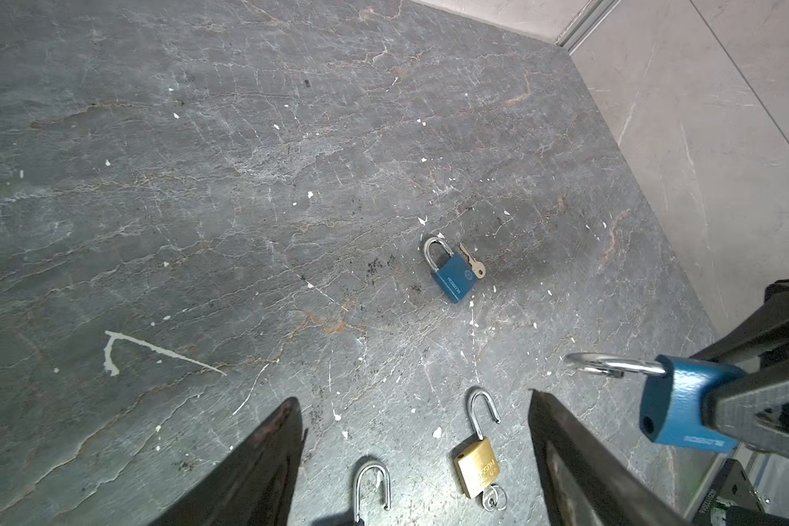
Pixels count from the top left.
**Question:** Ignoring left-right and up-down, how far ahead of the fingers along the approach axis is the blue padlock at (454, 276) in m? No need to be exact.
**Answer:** approximately 0.18 m

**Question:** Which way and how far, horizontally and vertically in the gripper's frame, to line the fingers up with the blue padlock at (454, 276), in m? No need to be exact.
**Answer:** right 0.04 m; down 0.06 m

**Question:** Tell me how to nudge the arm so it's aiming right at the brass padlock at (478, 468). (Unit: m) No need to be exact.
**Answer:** right 0.05 m; down 0.17 m

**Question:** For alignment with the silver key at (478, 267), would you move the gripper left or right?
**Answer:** right

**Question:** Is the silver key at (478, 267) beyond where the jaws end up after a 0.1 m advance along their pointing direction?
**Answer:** yep

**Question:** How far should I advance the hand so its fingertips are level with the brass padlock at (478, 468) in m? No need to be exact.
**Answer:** approximately 0.08 m

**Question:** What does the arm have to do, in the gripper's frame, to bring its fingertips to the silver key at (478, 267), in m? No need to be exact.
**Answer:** right 0.07 m; down 0.07 m; forward 0.22 m

